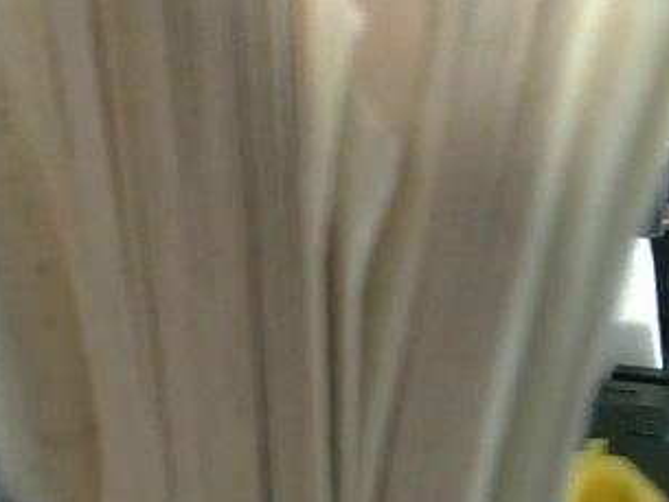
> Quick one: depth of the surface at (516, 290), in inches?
2.0 inches
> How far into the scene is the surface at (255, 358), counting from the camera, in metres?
0.051 metres
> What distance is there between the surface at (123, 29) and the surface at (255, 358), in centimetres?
2.0 centimetres
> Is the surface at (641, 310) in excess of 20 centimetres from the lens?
Yep
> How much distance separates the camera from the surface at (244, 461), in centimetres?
5.2 centimetres
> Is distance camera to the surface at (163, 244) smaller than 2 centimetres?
Nope
